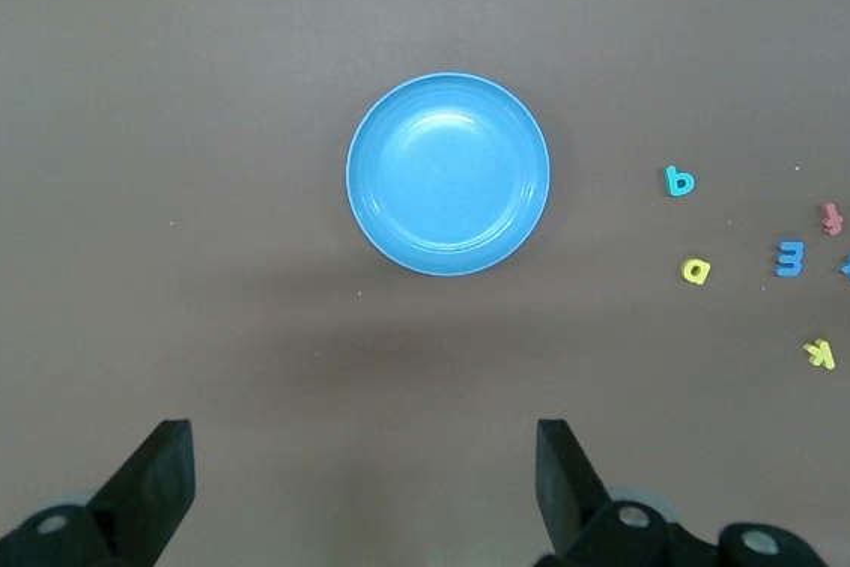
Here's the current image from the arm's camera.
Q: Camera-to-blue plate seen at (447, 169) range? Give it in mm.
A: 579 mm
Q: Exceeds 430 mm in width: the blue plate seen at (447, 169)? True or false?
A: false
